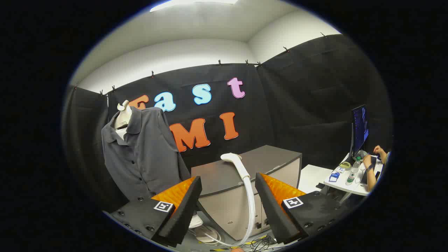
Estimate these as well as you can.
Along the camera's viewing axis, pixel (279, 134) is 136.6 cm out.
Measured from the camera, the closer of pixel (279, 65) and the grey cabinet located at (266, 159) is the grey cabinet located at (266, 159).
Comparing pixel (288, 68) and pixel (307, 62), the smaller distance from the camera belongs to pixel (307, 62).
